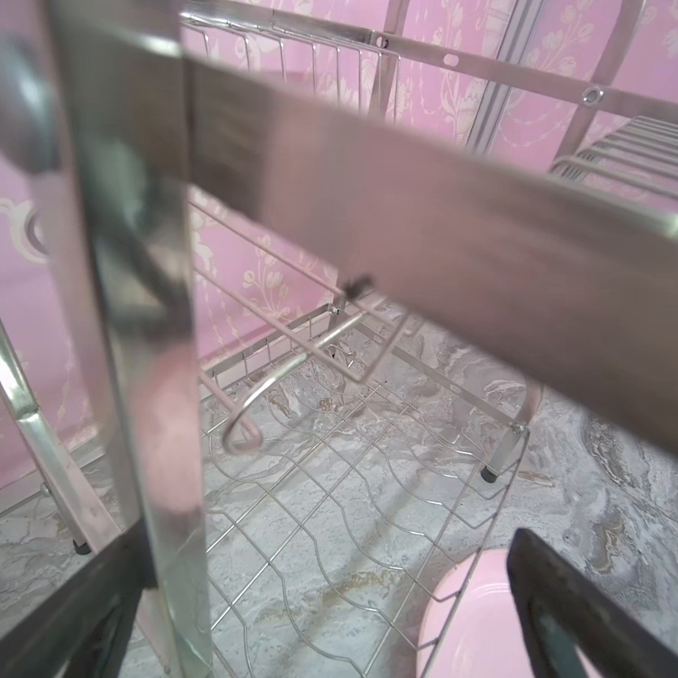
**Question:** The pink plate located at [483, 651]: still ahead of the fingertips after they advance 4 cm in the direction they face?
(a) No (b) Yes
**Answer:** b

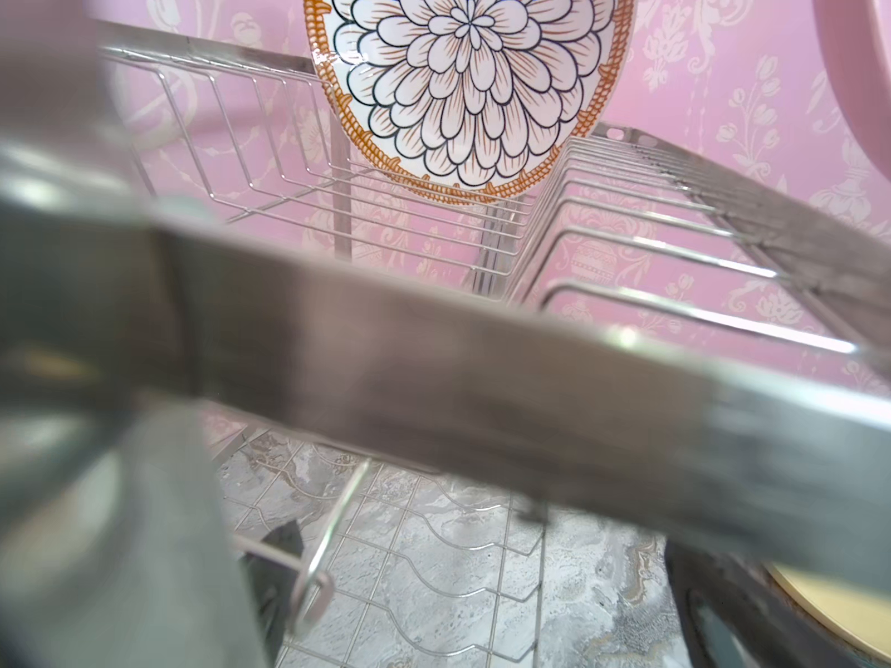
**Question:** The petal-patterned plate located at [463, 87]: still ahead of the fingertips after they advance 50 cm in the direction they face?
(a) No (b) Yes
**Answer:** a

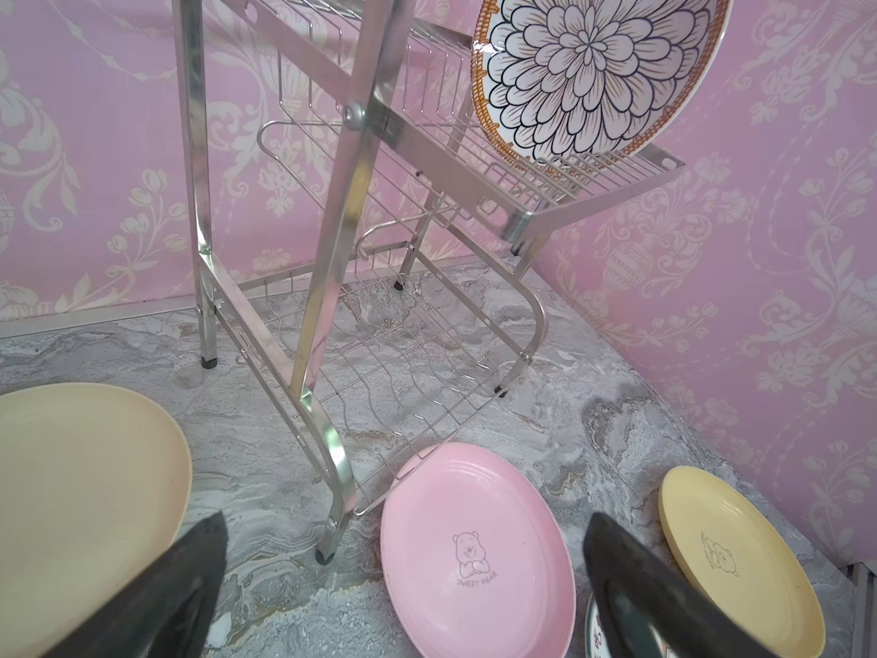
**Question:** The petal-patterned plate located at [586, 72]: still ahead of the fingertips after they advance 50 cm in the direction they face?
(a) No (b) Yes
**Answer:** a

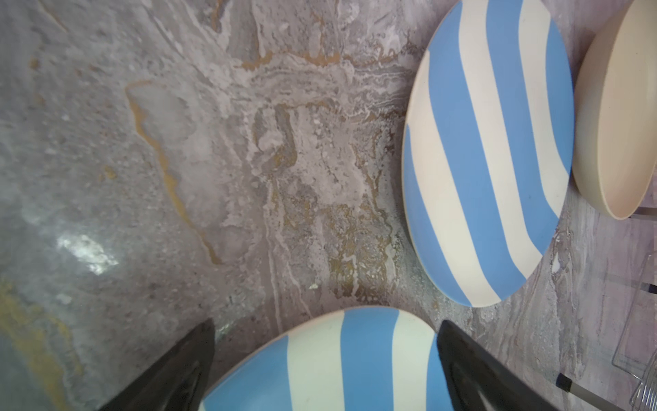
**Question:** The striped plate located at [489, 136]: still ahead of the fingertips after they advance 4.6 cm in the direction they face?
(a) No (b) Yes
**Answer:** b

